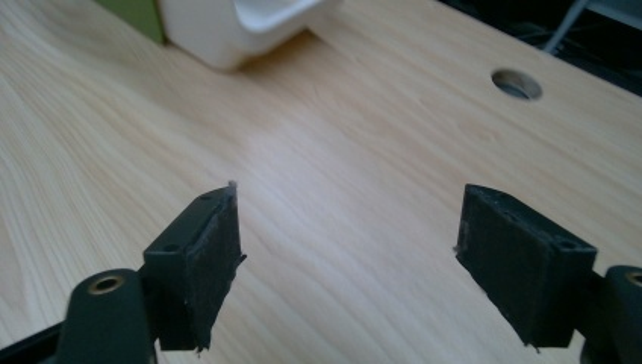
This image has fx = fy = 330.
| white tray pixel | (229, 25) |
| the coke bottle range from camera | No coke bottle in view |
